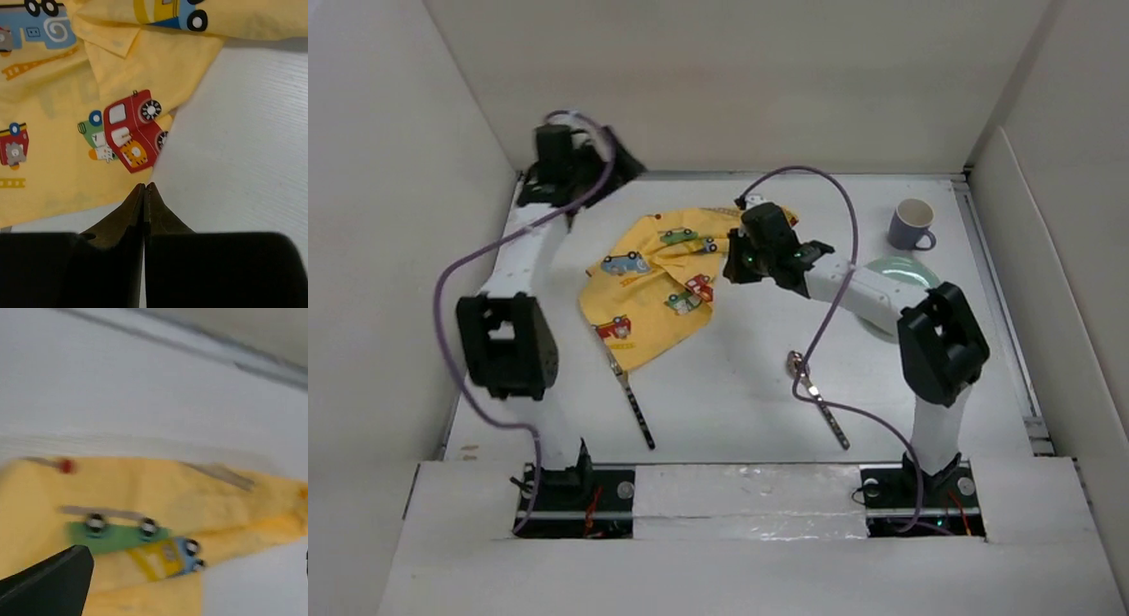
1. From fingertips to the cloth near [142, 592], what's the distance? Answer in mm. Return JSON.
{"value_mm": 211}
